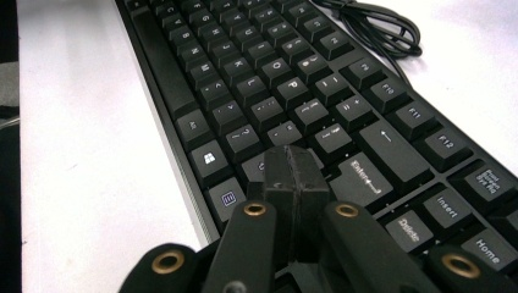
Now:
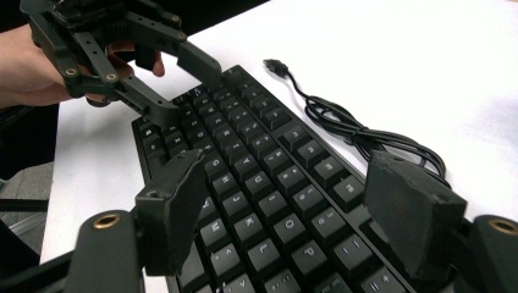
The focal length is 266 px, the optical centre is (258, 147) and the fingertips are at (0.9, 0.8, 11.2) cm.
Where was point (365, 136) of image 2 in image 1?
[352, 8]
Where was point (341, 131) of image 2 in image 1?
[331, 3]
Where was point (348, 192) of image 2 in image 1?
[333, 43]
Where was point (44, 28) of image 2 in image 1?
out of view
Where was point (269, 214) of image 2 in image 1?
[258, 58]
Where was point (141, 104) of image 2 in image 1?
out of view
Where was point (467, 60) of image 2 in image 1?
out of view
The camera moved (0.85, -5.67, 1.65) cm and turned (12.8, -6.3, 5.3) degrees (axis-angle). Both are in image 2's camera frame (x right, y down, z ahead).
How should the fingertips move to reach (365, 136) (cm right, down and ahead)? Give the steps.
In image 1: (352, 8)
Lens distortion: small
Corrected for the turn = (352, 8) rotated by (-12.8, 6.3, -5.3) degrees = (366, 64)
Parallax in y = 64 - 136 = -72 px
Pixels from centre = 64 - 147 = -83 px
Depth = (focal length · move down - pixels from centre · move ahead) / parallax = (266 · (-5.67) - (-83) · 1.65) / (-72) = (-1508.22 - (-136.95)) / (-72) = -1371.27 / (-72) = 19.0 cm
Right of the camera = (x - centre x) · depth / focal length = (365 - 258) · 19.0 / 266 = 7.6 cm
Down from the camera = (y - centre y) · depth / focal length = (136 - 147) · 19.0 / 266 = -0.8 cm
Offset = (right, down, depth) - fingertips = (7.6, -0.8, 19.0) - (0.9, 0.8, 11.2) = (6.7, -1.6, 7.8) cm
Between the fingers? no
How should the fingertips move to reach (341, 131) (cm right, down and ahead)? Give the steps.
In image 1: (331, 3)
Lens distortion: small
Corrected for the turn = (331, 3) rotated by (-12.8, 6.3, -5.3) degrees = (345, 62)
Parallax in y = 62 - 131 = -69 px
Pixels from centre = 62 - 147 = -85 px
Depth = (focal length · move down - pixels from centre · move ahead) / parallax = (266 · (-5.67) - (-85) · 1.65) / (-69) = (-1508.22 - (-140.25)) / (-69) = -1367.97 / (-69) = 19.8 cm
Right of the camera = (x - centre x) · depth / focal length = (341 - 258) · 19.8 / 266 = 6.2 cm
Down from the camera = (y - centre y) · depth / focal length = (131 - 147) · 19.8 / 266 = -1.2 cm
Offset = (right, down, depth) - fingertips = (6.2, -1.2, 19.8) - (0.9, 0.8, 11.2) = (5.3, -2.0, 8.6) cm
Between the fingers? no
